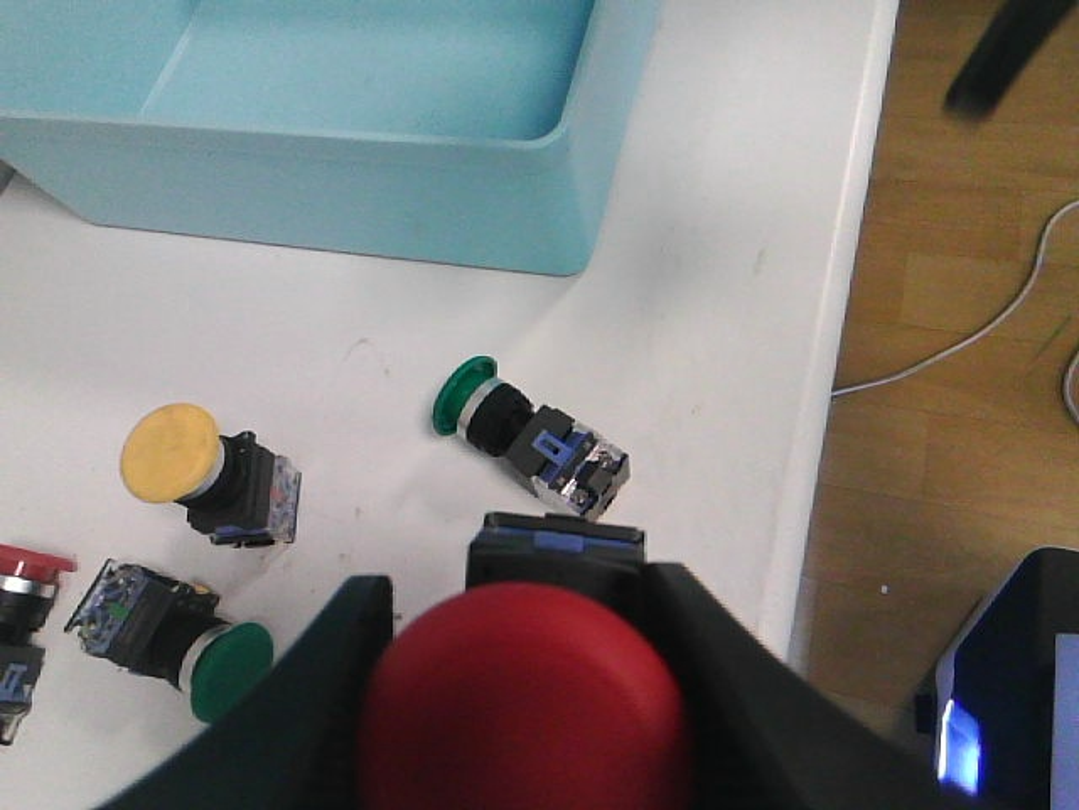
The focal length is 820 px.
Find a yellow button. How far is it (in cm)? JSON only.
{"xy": [171, 451], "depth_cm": 30.0}
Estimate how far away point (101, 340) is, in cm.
42.1
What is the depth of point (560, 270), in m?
0.378
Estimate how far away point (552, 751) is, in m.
0.079
